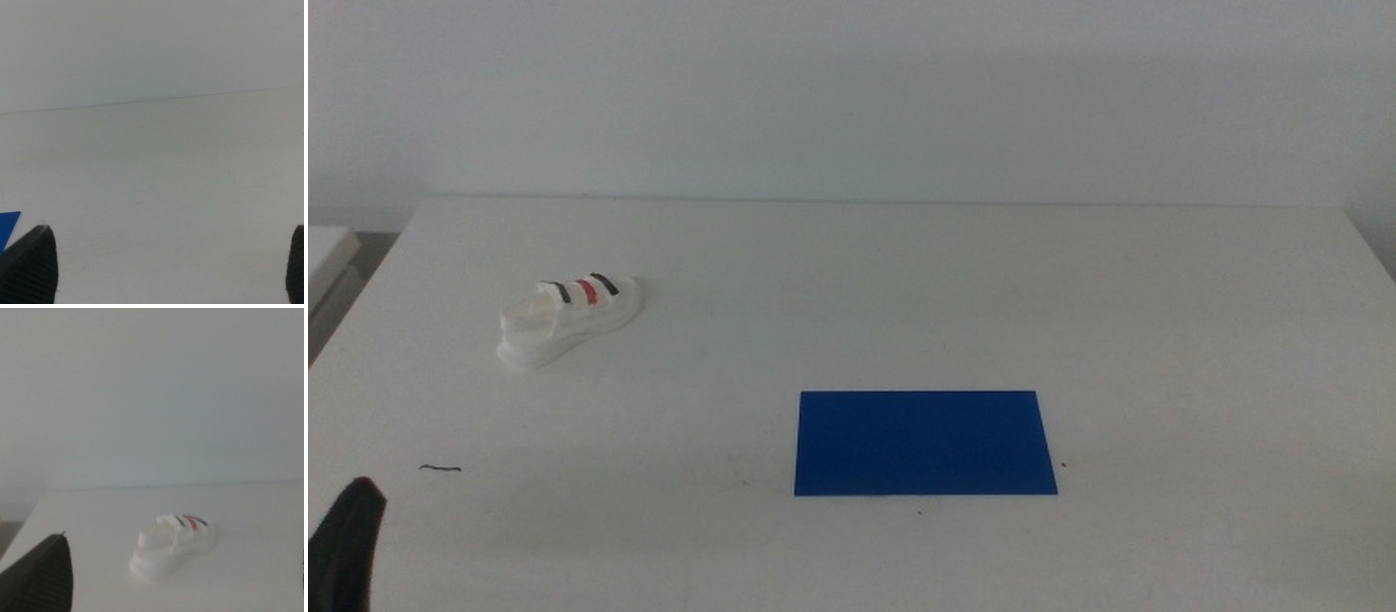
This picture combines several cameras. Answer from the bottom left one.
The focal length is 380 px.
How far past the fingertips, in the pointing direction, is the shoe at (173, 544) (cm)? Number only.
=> 32
